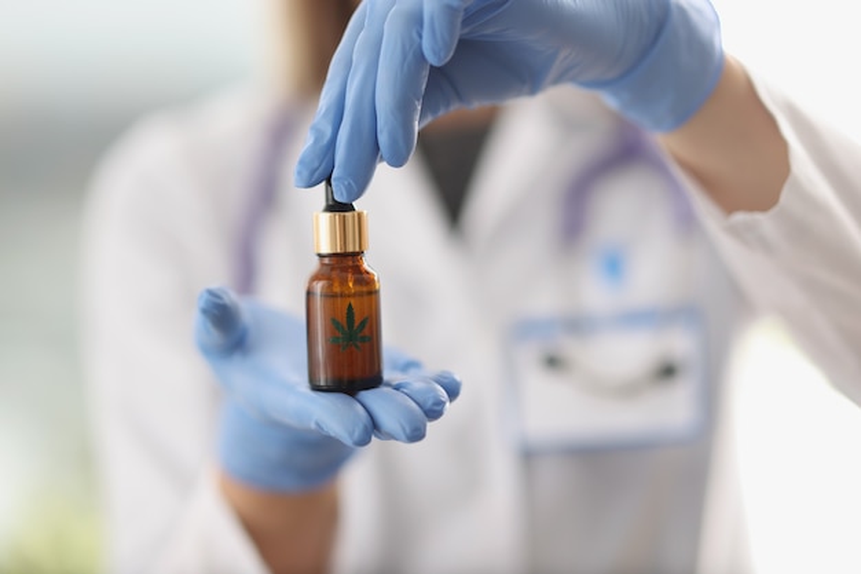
Could you check which is nearer to the camera, the blue nitrile glove at <292, 409> or the spot at pixel <615, 288>? -> The blue nitrile glove at <292, 409>.
What is the distance between the camera and the amber glass bottle (m)? Roughly is fine. -> 0.48 metres.
Distance of the id badge holder from the lens (m)? Roughly is fine. -> 0.73 metres.
Tell me the distance from the viewpoint to the spot at pixel <451, 331>. I need it in m. Roughly is fine. -> 0.74 metres.
Work out how far the spot at pixel <603, 354> is from the camera's viewpoint. I need it in m. Roughly is fine. -> 0.73 metres.
